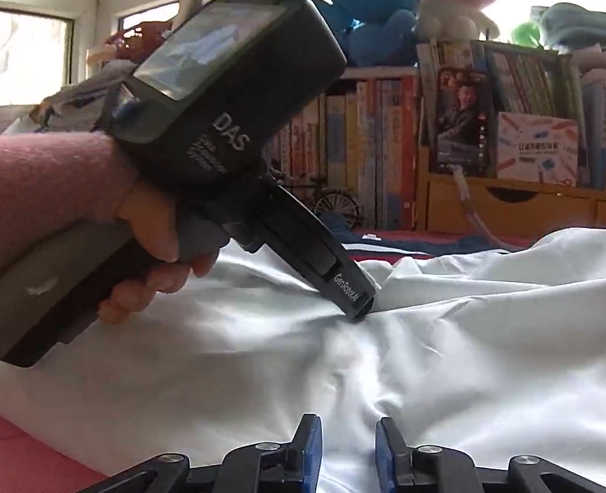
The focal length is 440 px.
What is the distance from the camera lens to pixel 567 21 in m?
0.544

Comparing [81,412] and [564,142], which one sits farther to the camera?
[564,142]

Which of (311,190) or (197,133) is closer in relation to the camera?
(197,133)

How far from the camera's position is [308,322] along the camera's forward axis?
0.191m

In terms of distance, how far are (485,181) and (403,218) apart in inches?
4.92

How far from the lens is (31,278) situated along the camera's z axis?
5.53 inches

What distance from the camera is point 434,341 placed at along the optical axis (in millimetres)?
169

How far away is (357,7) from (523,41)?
10.26 inches

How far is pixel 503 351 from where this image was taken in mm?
154

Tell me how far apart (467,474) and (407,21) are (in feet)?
2.072

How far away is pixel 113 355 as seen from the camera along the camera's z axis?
0.170 meters

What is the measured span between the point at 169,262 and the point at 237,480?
0.111 meters

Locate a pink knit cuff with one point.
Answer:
(2,202)

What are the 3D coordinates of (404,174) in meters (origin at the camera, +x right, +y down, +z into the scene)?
(0.137, -0.102, 0.602)

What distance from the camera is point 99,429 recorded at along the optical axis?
5.59 inches

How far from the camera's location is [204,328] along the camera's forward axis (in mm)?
181

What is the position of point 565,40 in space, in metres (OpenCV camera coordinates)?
(0.387, -0.341, 0.553)
